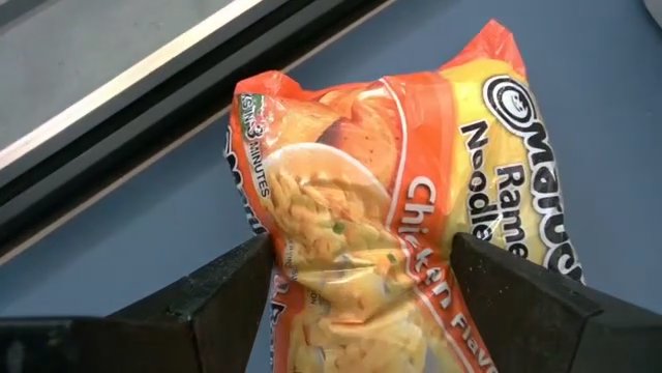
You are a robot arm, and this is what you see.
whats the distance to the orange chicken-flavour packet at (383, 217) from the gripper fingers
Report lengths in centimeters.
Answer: 1.6 cm
